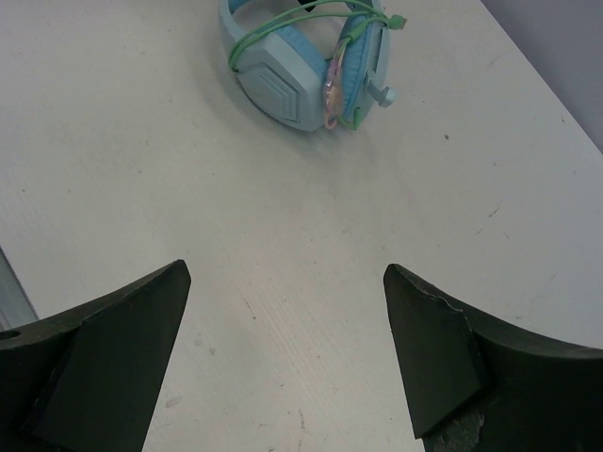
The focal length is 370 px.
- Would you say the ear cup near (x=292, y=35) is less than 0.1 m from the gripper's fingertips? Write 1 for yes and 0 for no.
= 0
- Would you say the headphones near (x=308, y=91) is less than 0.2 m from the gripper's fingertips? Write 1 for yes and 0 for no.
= 0
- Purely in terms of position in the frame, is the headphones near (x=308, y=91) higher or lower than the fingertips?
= higher
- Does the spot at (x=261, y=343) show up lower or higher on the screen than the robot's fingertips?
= lower
